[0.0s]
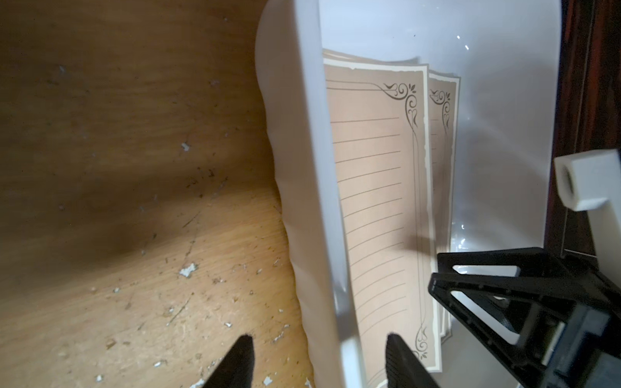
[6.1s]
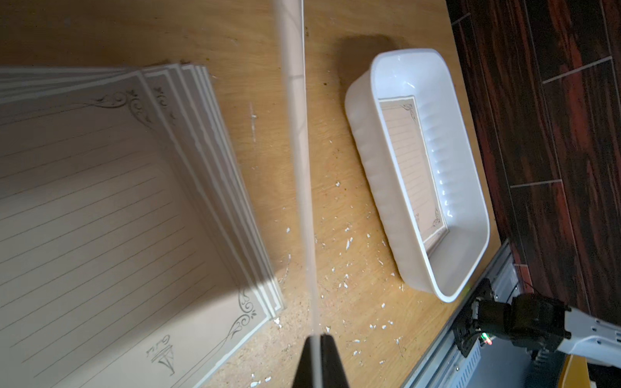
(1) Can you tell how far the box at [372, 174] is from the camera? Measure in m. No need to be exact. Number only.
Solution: 0.38
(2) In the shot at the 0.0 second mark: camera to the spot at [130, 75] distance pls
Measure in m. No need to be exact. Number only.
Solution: 0.11
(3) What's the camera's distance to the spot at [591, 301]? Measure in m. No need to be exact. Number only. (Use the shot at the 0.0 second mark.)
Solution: 0.14
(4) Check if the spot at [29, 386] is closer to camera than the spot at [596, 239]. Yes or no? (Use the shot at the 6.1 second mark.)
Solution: Yes
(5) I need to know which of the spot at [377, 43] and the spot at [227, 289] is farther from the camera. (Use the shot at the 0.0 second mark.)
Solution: spot at [377, 43]
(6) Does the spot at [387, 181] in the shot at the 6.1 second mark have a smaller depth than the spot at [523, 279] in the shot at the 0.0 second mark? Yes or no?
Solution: No
